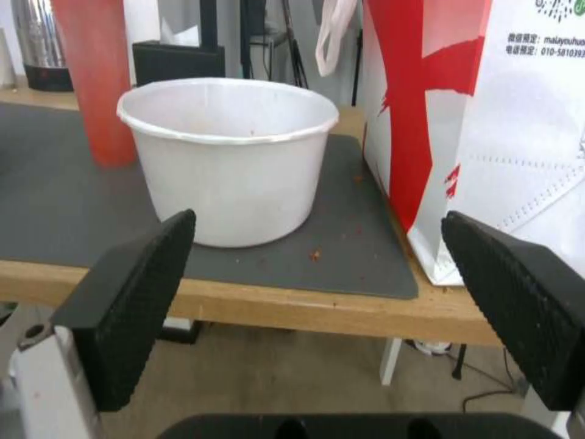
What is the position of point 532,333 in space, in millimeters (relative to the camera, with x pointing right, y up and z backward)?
(63, -23, -77)

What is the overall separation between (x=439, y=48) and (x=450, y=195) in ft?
0.299

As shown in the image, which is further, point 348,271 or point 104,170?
point 104,170

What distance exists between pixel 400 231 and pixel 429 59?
158 millimetres

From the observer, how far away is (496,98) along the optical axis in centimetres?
22.5

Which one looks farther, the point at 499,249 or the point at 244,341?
the point at 244,341

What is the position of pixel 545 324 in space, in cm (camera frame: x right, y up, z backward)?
(6.3, -2.0, -7.3)

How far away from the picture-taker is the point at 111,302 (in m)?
0.072

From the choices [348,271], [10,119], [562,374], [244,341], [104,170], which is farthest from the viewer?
[244,341]

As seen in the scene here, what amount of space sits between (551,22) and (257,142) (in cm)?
22.0

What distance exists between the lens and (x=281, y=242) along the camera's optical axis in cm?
31.8

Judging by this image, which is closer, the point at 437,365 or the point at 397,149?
the point at 397,149

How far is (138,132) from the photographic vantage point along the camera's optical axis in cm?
25.9

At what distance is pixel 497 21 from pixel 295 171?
0.176 m

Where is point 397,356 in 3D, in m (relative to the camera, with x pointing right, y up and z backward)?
(0.456, -0.459, -1.302)

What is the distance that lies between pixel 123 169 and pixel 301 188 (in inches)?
10.87

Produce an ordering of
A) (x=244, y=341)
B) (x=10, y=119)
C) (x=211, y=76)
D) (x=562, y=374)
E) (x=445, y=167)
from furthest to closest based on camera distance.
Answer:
(x=244, y=341) → (x=211, y=76) → (x=10, y=119) → (x=445, y=167) → (x=562, y=374)

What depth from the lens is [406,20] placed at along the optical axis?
266 mm

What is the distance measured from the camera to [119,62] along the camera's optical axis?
1.249 ft

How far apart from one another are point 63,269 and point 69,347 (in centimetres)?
25.0

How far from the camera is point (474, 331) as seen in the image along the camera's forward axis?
257 millimetres

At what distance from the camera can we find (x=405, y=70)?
10.83 inches

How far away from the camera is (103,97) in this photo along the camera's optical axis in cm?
38.1
